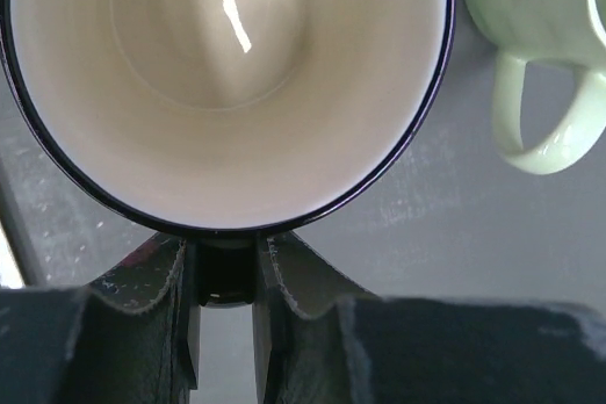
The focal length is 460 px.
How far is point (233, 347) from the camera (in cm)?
26.6
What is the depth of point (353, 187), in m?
0.10
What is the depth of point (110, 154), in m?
0.10
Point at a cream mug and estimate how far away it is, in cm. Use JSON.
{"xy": [225, 28], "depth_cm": 14.2}
